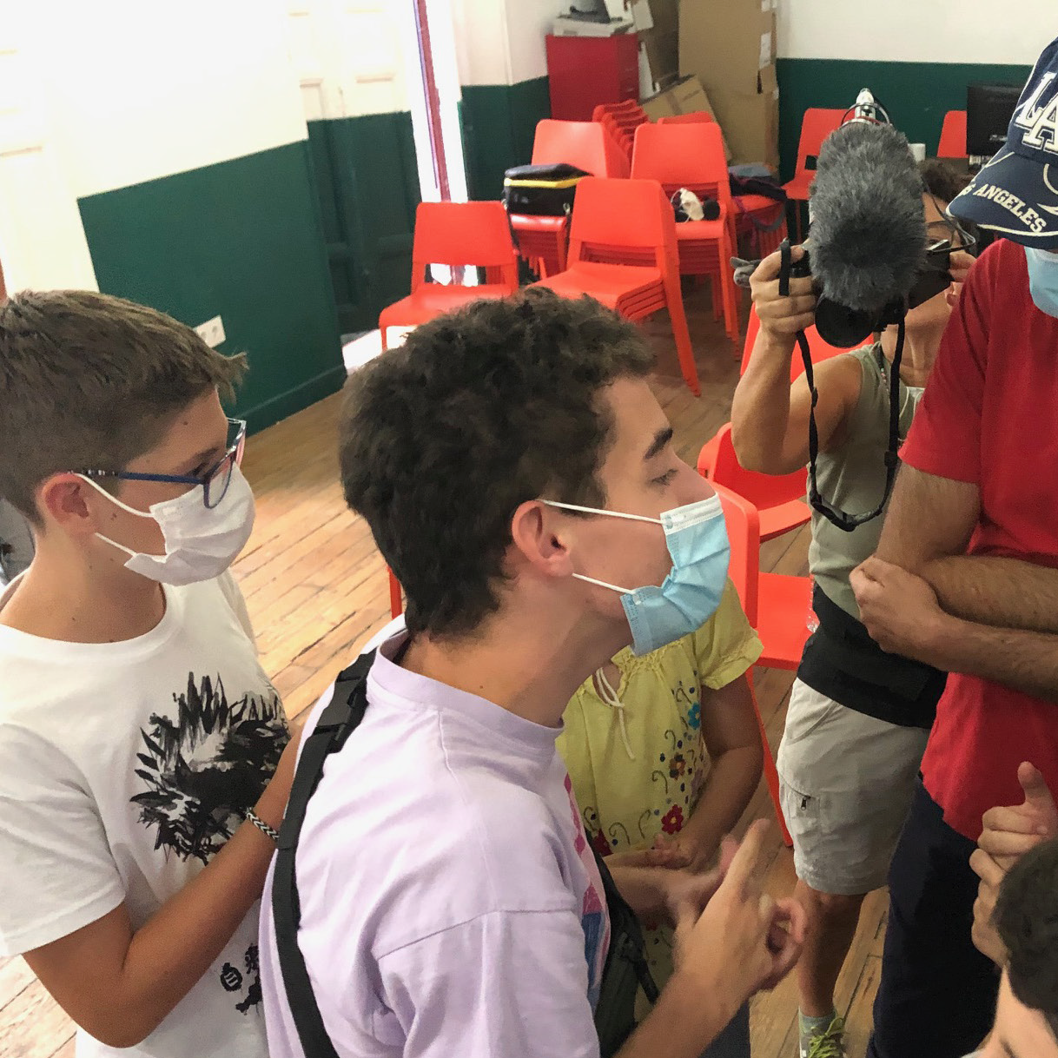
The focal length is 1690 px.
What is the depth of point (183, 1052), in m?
1.33
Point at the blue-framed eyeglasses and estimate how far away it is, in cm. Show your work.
Pixel: (203, 479)
Edge pixels: (74, 472), (241, 460)
Apparent span = sqrt((241 - 74)^2 + (472 - 460)^2) = 167 px
Physical span ≈ 13.9 cm
Distance from the camera = focal length * physical span / apparent span = 1690 * 13.9 / 167 = 140.7 cm
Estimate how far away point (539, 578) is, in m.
1.14
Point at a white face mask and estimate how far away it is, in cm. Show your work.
Pixel: (191, 533)
Edge pixels: (102, 542), (254, 515)
Apparent span = sqrt((254 - 102)^2 + (542 - 515)^2) = 154 px
Physical span ≈ 12.6 cm
Distance from the camera = focal length * physical span / apparent span = 1690 * 12.6 / 154 = 138.3 cm
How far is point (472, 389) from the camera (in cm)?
111.3
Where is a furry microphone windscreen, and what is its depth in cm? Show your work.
Pixel: (866, 216)
Edge pixels: (865, 310), (868, 122)
Apparent span = sqrt((868 - 865)^2 + (310 - 122)^2) = 188 px
Physical span ≈ 16.7 cm
Distance from the camera = focal length * physical span / apparent span = 1690 * 16.7 / 188 = 150.1 cm
